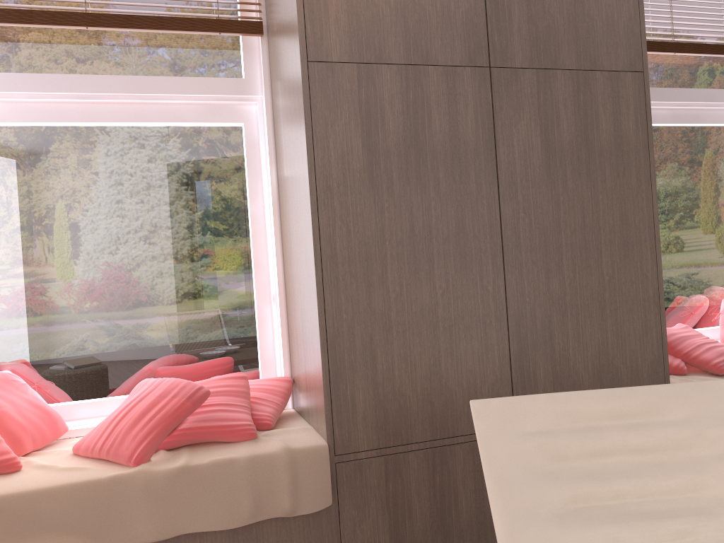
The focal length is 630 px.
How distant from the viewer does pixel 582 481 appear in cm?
143

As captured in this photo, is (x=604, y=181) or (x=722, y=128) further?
(x=722, y=128)

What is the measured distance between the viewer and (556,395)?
151 cm

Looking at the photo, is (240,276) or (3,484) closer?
(3,484)

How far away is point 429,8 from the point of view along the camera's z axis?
2.22 metres

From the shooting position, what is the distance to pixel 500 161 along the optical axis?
229 cm

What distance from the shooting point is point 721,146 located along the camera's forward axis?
3507 millimetres

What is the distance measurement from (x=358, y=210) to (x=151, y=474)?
3.48 ft

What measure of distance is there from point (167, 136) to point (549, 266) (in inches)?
64.7

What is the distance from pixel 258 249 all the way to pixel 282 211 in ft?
0.78

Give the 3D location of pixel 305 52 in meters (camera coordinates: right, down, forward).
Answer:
(-0.19, -0.73, 2.09)

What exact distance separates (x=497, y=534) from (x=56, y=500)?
4.20 ft

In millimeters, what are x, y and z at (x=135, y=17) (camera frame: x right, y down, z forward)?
(-891, -1000, 2467)

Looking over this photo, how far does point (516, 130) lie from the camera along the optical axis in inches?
91.1

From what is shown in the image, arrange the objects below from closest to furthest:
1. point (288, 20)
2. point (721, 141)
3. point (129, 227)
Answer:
1. point (288, 20)
2. point (129, 227)
3. point (721, 141)

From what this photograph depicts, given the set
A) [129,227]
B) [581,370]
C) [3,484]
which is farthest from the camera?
[129,227]

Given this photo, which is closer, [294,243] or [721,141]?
[294,243]

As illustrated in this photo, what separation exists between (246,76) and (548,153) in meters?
1.29

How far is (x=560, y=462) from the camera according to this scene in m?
1.46

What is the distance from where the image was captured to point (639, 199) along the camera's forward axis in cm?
247

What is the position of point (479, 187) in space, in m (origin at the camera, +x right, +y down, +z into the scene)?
(0.42, -0.30, 2.26)

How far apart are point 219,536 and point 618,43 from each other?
2305mm

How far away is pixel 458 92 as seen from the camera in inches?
88.5
